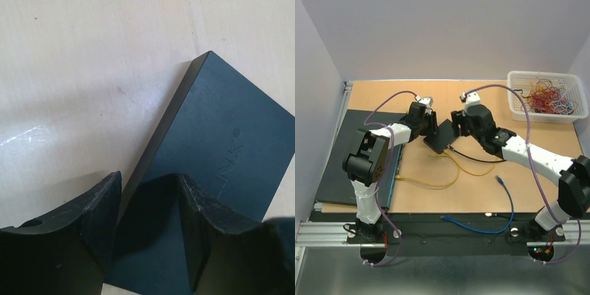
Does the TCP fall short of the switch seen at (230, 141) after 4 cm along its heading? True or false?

False

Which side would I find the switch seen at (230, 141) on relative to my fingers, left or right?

right

